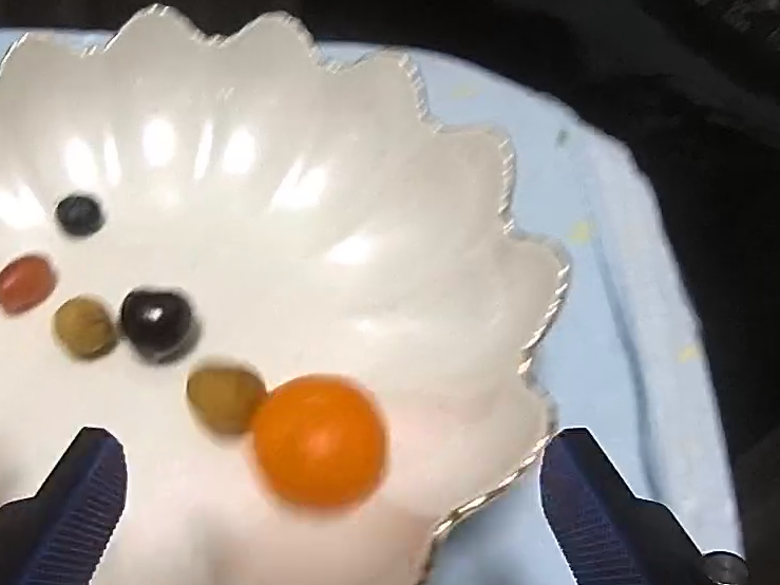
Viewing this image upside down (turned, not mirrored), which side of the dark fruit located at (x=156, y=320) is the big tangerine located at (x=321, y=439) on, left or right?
left
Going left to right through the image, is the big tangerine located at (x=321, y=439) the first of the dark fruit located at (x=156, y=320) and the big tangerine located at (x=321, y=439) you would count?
no
